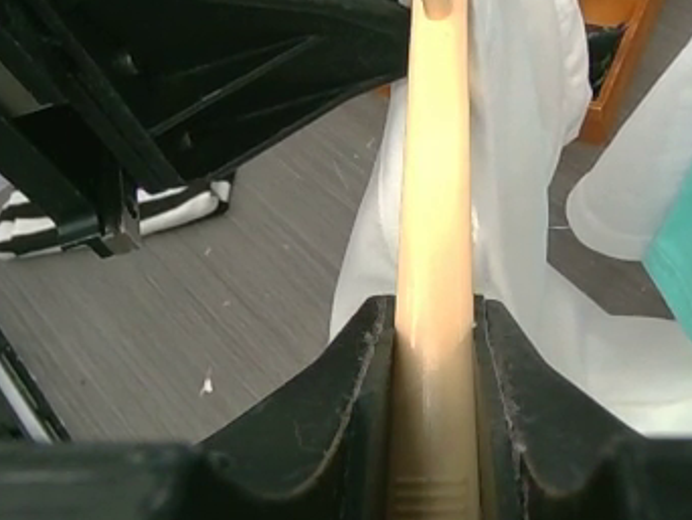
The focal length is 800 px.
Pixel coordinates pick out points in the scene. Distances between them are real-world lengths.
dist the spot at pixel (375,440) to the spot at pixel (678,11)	27.6 inches
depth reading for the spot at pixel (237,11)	7.1 inches
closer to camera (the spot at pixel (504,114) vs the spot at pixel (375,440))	the spot at pixel (375,440)
